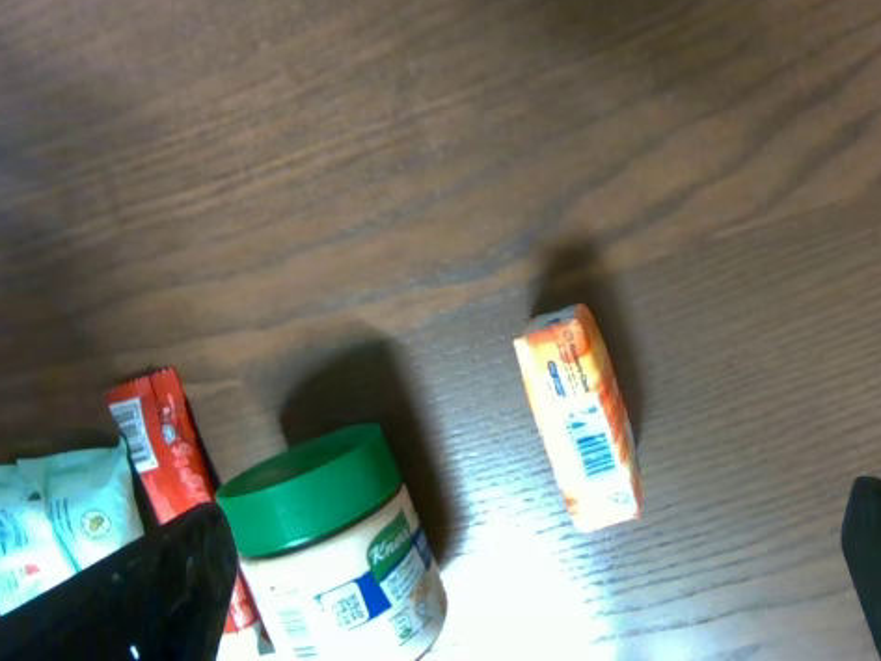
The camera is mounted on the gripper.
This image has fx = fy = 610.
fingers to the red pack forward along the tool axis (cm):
15.5
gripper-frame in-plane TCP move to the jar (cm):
6.5 to the left, 9.0 down
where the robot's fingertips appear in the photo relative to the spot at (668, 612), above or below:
above
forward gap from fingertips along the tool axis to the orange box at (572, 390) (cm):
10.6
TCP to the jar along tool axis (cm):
8.3
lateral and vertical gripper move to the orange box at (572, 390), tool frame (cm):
1.6 to the right, 3.5 down
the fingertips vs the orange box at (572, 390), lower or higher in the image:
lower
